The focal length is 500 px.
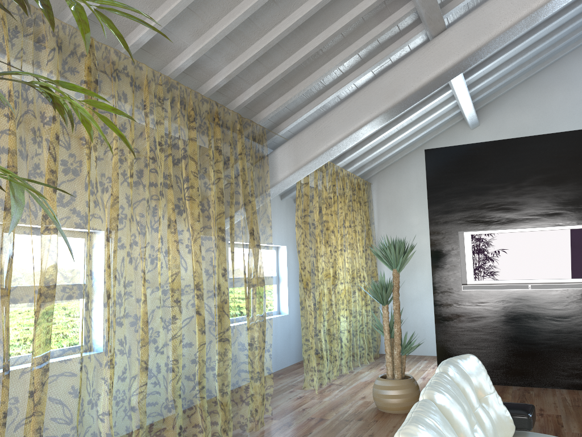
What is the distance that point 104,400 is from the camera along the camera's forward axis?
21.7 ft

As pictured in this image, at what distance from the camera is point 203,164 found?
879 centimetres

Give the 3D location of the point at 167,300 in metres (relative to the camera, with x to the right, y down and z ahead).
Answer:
(-1.90, 1.27, 7.77)

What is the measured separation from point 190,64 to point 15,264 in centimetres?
501

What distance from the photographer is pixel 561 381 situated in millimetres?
5042

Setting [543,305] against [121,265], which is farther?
[121,265]

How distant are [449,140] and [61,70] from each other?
578 centimetres

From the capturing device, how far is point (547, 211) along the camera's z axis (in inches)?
206

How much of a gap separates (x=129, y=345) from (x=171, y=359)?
2.10ft

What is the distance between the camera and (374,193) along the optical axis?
25.5 ft

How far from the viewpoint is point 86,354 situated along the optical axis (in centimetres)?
531

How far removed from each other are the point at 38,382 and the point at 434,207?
8982 millimetres

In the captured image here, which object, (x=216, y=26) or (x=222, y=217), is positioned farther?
(x=222, y=217)

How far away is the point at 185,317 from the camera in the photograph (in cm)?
794

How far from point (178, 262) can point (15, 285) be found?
16.7 ft

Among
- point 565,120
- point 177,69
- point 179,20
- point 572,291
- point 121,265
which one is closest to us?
point 179,20

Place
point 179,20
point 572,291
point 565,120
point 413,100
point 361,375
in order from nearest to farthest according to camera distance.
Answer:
1. point 179,20
2. point 413,100
3. point 572,291
4. point 361,375
5. point 565,120

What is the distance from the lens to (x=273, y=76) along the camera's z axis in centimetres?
413

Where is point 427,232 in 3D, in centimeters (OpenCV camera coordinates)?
(200, 20, 737)

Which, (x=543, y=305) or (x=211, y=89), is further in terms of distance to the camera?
(x=543, y=305)

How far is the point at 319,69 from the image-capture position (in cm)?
443

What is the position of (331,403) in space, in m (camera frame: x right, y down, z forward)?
(0.38, 1.75, 4.77)

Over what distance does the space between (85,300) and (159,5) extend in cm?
434
